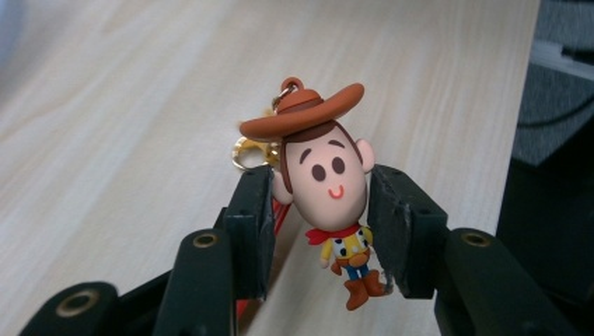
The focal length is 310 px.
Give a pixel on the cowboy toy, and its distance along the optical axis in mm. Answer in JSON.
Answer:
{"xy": [329, 189], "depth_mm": 92}

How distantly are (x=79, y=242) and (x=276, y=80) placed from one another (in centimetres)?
13.2

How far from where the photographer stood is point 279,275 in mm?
139

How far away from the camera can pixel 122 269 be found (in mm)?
141

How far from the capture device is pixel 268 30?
194mm

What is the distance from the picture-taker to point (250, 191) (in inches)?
3.39

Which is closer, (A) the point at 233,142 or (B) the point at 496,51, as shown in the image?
(A) the point at 233,142

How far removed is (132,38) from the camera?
0.192 metres

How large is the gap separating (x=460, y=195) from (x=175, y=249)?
143 millimetres

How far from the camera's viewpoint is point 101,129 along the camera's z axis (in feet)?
0.550

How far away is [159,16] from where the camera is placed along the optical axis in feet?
0.652

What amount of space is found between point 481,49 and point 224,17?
0.163 m

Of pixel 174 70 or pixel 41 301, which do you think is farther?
pixel 174 70

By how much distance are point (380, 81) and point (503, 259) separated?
13.6 centimetres

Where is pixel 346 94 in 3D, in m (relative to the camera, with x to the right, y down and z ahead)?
(0.015, -0.022, 0.092)

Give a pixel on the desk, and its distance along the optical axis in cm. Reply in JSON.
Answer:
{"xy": [139, 105], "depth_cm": 17.4}

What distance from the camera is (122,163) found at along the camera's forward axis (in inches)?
6.31

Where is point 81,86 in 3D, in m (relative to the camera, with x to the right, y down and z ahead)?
(-0.127, -0.049, 0.178)
